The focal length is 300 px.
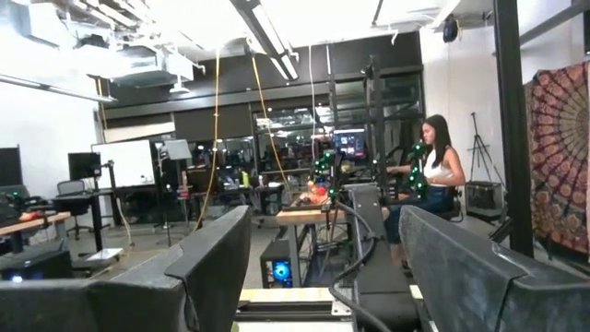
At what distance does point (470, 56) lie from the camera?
456.9 centimetres

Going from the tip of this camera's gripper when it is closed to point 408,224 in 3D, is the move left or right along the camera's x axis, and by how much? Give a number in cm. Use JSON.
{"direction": "right", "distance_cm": 2.7}

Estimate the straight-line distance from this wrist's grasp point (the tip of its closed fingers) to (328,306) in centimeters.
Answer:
76.4

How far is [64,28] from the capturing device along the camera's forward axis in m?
3.083

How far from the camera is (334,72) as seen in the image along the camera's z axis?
4.924 m

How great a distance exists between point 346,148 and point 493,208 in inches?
85.53

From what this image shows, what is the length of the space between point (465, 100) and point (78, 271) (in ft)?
18.949

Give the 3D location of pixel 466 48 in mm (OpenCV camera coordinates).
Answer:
(2620, -1868, 4585)

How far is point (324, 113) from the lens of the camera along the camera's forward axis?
492.7 cm

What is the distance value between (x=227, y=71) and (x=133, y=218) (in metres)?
2.831

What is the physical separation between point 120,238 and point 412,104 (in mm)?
5304

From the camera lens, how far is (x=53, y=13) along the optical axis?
2.973m

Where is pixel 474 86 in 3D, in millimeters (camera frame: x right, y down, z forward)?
(2728, -1279, 4580)

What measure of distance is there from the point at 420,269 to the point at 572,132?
3.589 m

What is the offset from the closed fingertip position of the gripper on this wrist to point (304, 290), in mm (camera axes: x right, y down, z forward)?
(10, 349, 796)

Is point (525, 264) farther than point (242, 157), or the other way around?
point (242, 157)

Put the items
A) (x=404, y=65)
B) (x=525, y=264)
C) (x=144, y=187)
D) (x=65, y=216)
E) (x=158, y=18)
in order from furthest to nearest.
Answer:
(x=404, y=65) → (x=144, y=187) → (x=158, y=18) → (x=65, y=216) → (x=525, y=264)

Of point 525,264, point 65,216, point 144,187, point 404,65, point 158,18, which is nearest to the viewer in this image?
point 525,264

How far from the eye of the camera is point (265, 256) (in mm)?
2342

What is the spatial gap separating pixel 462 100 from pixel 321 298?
4887 mm

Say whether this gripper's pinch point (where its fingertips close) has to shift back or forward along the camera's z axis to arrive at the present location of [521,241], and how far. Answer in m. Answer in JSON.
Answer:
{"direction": "forward", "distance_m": 0.542}

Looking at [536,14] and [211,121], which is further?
[211,121]

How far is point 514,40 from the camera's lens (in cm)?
63.6

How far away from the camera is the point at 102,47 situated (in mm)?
3432

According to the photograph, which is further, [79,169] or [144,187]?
[144,187]

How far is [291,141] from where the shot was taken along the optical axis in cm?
495.5

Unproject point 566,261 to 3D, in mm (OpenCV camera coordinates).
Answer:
(2484, 856, 2732)
